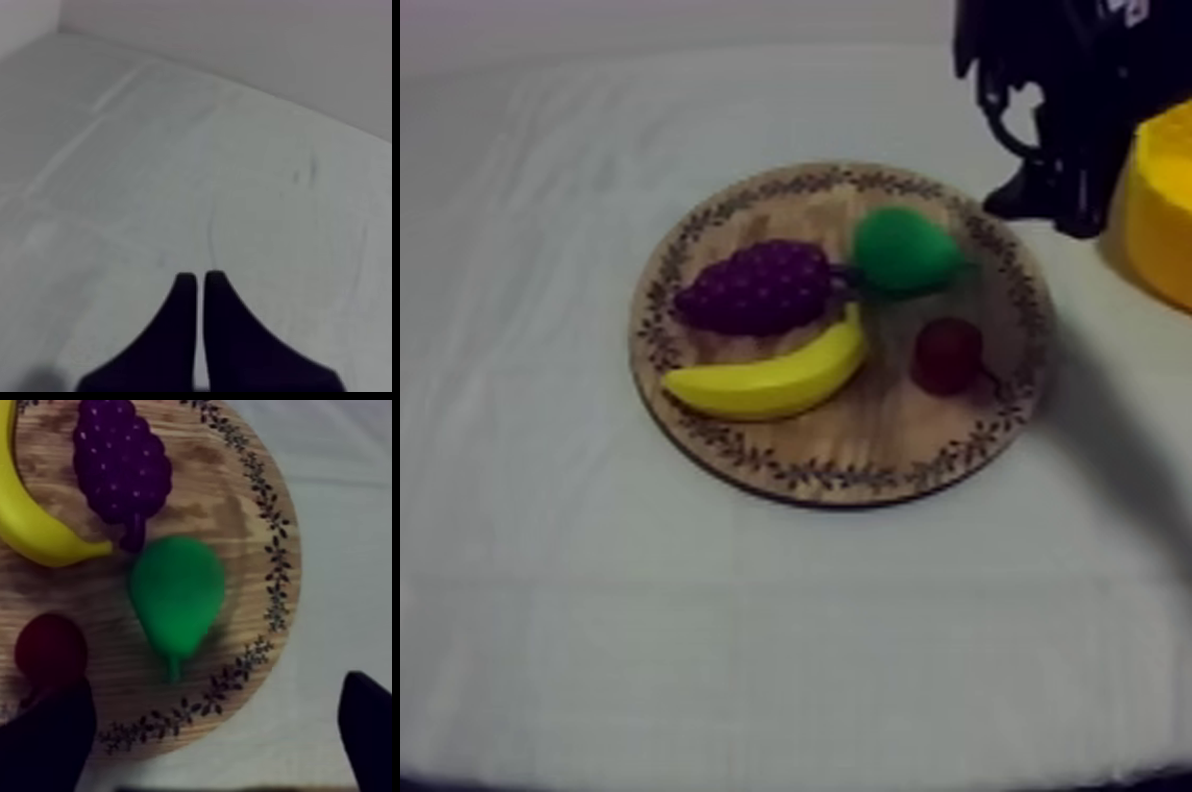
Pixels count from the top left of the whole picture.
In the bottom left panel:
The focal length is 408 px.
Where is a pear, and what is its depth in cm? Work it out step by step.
Position in the image: (176, 598)
Endpoints: (147, 636), (205, 544)
Size in pixels = √((205 − 147)² + (636 − 544)²) = 109 px
Real size ≈ 6.7 cm
Distance from the camera = focal length × real size ÷ size in pixels = 408 × 6.7 ÷ 109 = 25.1 cm
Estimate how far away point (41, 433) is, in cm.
25.7
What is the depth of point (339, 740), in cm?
34.5
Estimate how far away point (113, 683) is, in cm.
26.5
